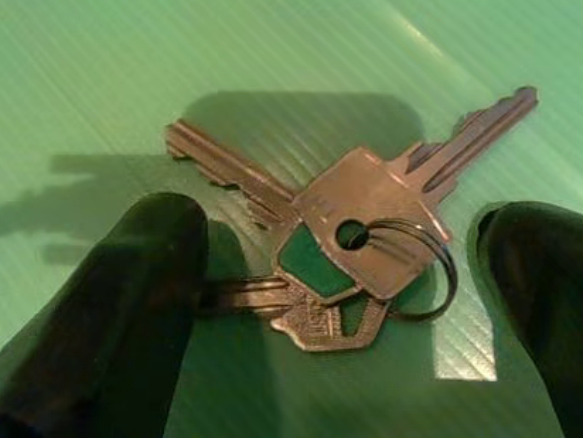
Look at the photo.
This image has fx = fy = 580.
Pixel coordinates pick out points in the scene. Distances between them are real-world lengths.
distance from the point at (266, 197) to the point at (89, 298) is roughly 0.044m
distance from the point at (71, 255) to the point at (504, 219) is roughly 0.083m
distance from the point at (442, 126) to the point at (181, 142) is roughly 0.053m
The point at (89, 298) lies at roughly 0.070m from the camera.
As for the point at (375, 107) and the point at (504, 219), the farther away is the point at (375, 107).
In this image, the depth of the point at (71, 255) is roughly 0.117m.
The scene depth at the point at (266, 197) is 0.107m.
